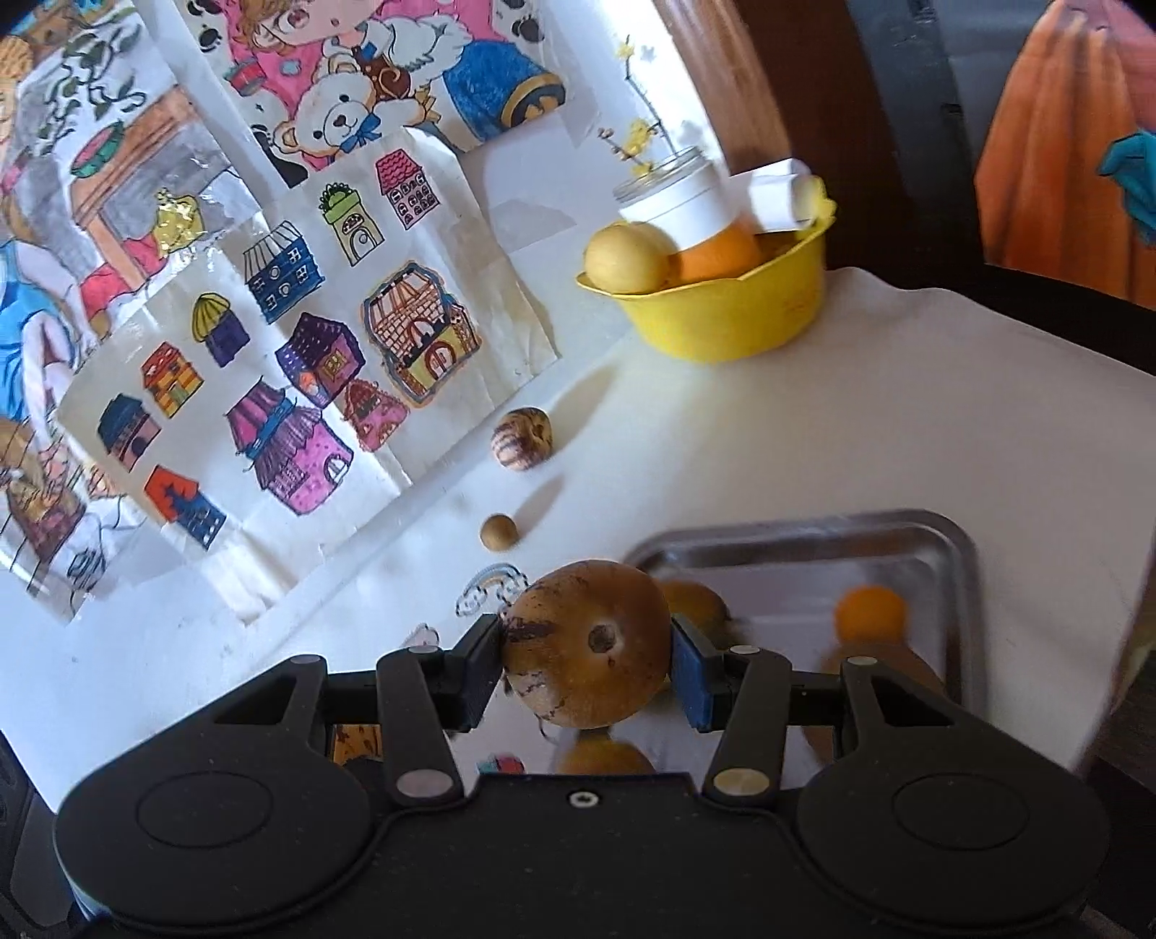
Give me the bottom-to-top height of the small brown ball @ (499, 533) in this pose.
2.0 cm
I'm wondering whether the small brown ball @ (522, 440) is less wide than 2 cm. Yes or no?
no
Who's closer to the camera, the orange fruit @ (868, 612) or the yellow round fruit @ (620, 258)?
the orange fruit
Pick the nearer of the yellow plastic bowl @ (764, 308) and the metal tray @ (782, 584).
the metal tray
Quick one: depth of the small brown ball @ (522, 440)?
41.1 cm
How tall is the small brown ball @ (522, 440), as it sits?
4.2 cm
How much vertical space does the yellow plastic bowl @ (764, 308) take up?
8.8 cm
